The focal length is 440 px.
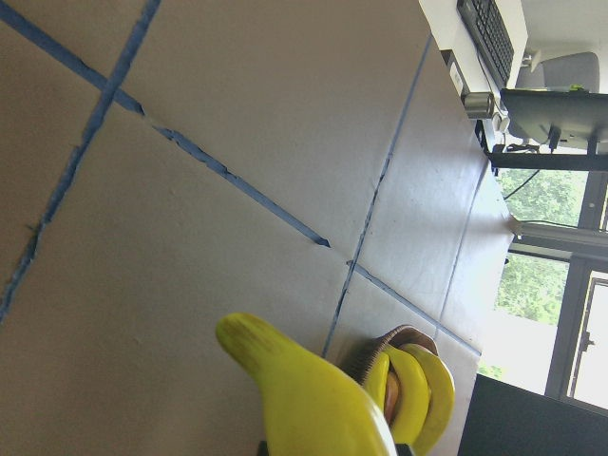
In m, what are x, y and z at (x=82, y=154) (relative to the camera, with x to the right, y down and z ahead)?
(-0.156, -0.053, 0.309)

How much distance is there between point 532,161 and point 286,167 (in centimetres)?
88.6

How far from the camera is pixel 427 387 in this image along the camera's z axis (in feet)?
2.185

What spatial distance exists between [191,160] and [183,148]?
1.2 cm

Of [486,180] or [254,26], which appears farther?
[486,180]

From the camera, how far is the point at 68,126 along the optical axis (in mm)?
300

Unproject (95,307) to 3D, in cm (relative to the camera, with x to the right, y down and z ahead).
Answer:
(-15.8, 5.8, 33.4)

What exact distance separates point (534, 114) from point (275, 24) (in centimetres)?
80.0

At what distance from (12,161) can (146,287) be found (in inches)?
5.44

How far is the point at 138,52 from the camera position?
331 mm

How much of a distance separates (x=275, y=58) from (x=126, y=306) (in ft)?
0.898

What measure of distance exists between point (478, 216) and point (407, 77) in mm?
492

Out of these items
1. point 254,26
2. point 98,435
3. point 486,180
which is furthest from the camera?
point 486,180

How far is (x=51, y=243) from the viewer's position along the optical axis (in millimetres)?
302

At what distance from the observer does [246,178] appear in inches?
17.17

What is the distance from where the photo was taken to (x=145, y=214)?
14.00 inches

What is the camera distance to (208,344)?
0.429m

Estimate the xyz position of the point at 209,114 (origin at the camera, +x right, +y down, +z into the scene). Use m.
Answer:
(-0.084, -0.102, 0.390)

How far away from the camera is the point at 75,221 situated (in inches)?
12.30

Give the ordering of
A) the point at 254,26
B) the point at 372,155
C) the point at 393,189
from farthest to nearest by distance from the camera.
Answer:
the point at 393,189 → the point at 372,155 → the point at 254,26

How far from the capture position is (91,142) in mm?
313

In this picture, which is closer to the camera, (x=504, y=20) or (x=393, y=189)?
(x=393, y=189)

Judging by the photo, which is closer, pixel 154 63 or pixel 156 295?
pixel 154 63
